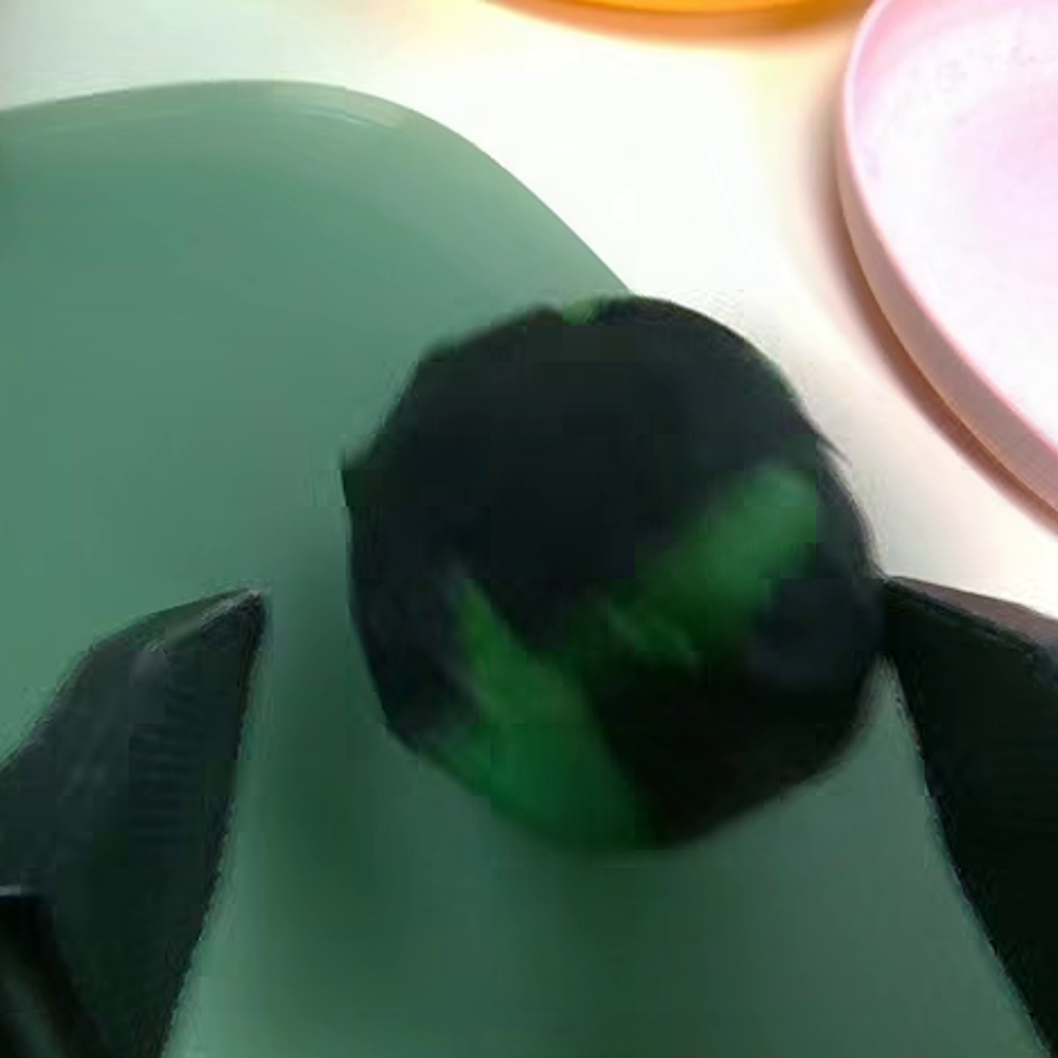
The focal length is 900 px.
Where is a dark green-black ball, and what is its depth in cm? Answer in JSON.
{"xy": [611, 593], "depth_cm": 8.0}
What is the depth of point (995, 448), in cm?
15.7
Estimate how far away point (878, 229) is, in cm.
17.5
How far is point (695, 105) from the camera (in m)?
0.210
